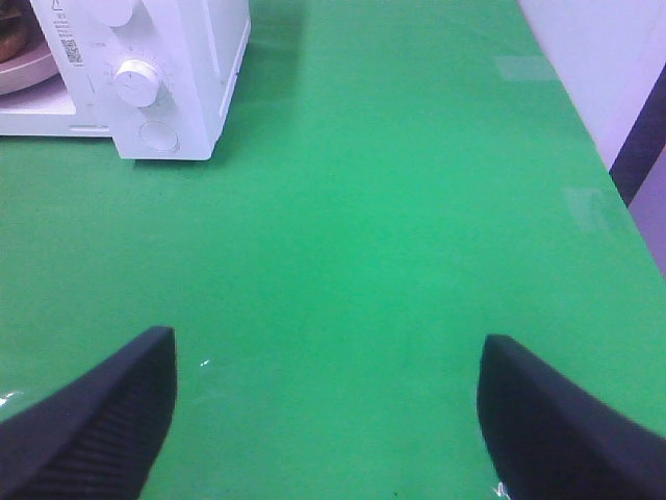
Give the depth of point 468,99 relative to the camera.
Roughly 61 centimetres.

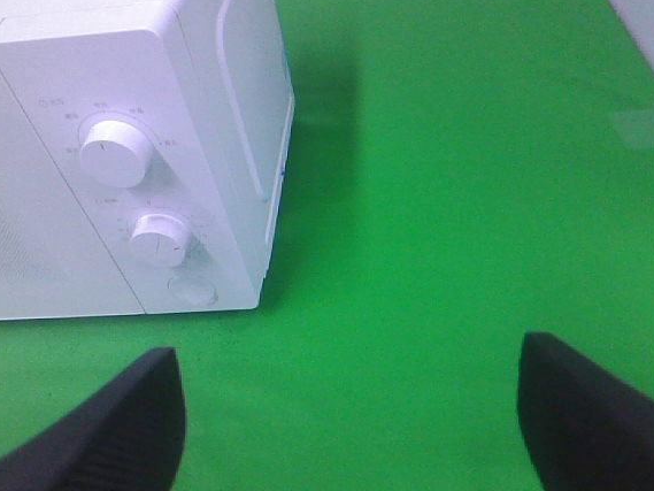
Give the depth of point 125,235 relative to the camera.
Roughly 40 centimetres.

